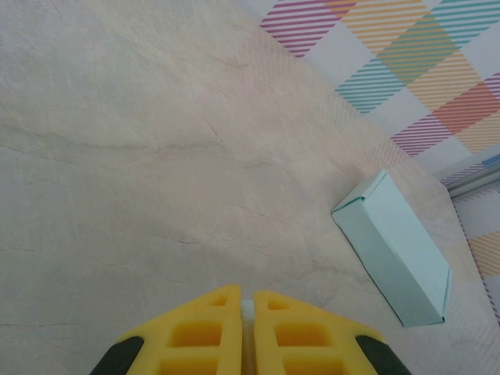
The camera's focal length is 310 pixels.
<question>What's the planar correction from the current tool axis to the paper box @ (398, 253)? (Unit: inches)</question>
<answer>6.2 inches to the right; 5.0 inches down</answer>
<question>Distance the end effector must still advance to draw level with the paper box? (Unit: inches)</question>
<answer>roughly 7.3 inches</answer>
